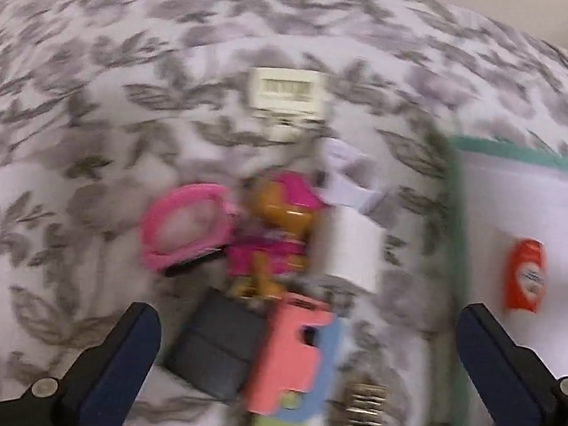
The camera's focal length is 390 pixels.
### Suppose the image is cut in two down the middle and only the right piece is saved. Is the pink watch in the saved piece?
no

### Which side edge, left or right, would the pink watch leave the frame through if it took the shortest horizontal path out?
left

